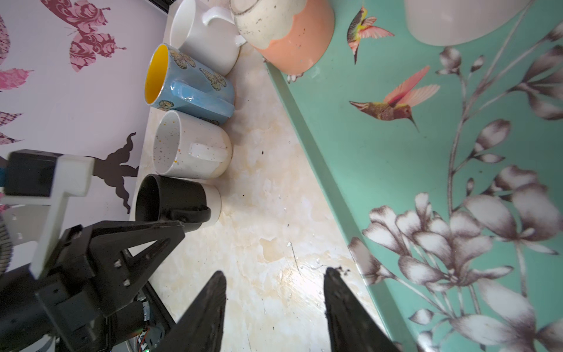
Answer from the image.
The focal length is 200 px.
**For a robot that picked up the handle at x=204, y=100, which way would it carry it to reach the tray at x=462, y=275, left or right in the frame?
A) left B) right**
B)

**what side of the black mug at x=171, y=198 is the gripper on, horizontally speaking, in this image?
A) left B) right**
B)

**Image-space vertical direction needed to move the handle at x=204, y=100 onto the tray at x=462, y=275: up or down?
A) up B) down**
B)

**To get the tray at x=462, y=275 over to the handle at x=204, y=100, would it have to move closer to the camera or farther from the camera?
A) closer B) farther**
B)

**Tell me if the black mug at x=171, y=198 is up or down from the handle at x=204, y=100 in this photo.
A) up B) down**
B)

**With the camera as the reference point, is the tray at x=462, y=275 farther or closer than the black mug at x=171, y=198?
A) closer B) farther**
A)

